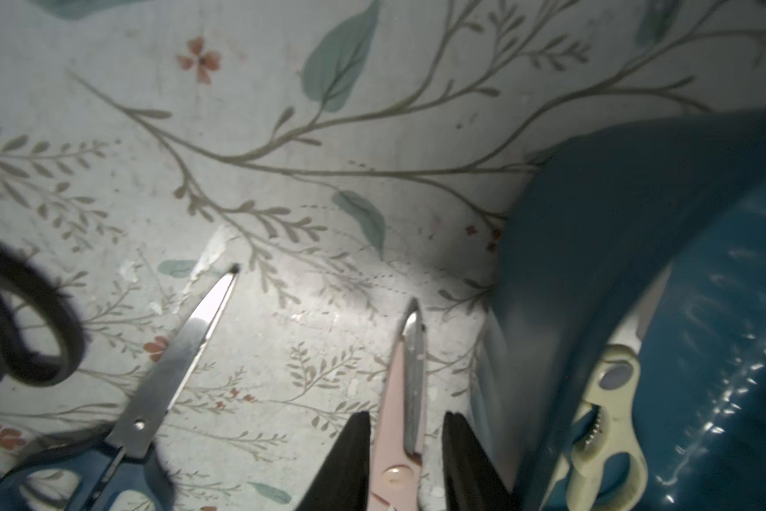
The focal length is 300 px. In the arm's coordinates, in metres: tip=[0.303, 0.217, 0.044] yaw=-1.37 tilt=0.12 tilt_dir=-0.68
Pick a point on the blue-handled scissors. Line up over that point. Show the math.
Blue-handled scissors: pixel (113, 464)
Spot straight below the gripper: (405, 349)
Error right in the picture ~ -0.130 m
Error up in the picture ~ -0.046 m
Picture right, in the arm's axes = (cos(yaw), sin(yaw)) = (cos(-1.37), sin(-1.37)) = (0.199, -0.980)
Picture up, in the arm's axes = (-sin(yaw), cos(yaw)) = (0.980, 0.199)
Move = error right * picture right + error up * picture up = -0.130 * (0.199, -0.980) + (-0.046) * (0.980, 0.199) = (-0.071, 0.118) m
Target = tip + move = (0.303, 0.217) + (-0.071, 0.118) = (0.232, 0.335) m
Length of the move = sqrt((-0.071)**2 + 0.118**2) = 0.138 m
Already lined up (within 0.02 m)? 0.138 >= 0.02, so no
